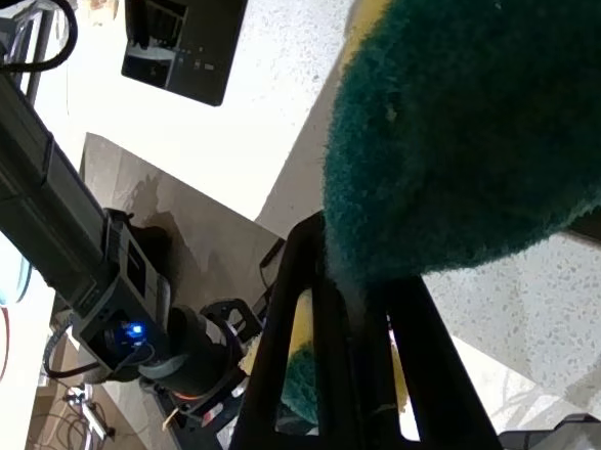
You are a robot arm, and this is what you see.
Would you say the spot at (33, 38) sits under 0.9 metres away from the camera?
Nope

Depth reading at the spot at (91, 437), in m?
2.87 metres

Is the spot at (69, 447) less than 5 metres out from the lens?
Yep

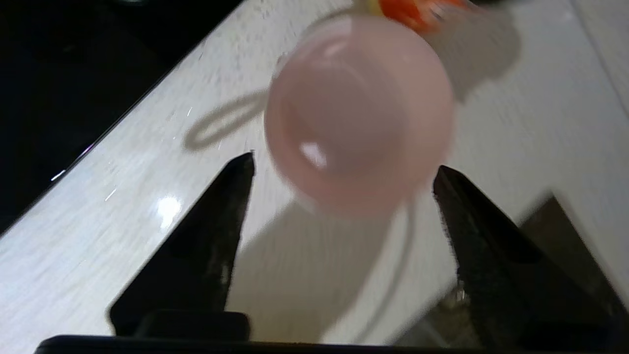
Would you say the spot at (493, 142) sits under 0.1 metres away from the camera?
Nope

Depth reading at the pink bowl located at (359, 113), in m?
0.25 metres

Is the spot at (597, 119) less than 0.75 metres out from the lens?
Yep

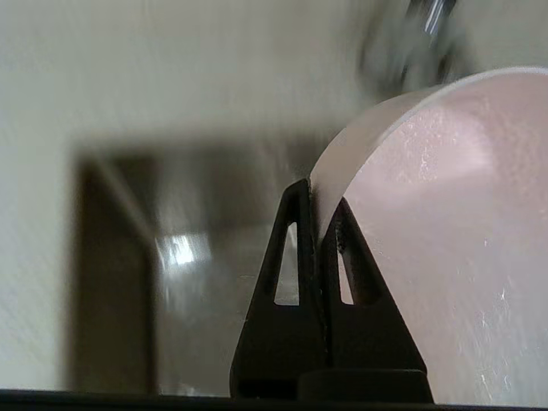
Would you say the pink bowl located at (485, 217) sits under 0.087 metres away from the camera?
Nope

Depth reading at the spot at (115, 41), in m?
0.34 metres

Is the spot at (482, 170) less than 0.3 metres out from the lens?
Yep

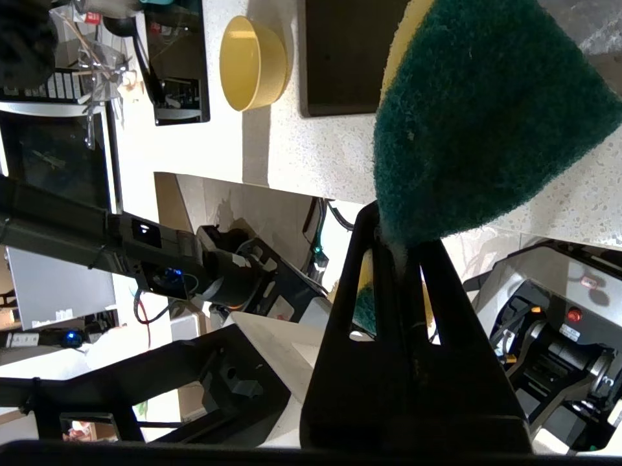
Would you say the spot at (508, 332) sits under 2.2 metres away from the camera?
Yep

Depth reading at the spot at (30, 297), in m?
1.60 metres

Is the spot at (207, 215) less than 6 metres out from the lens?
Yep

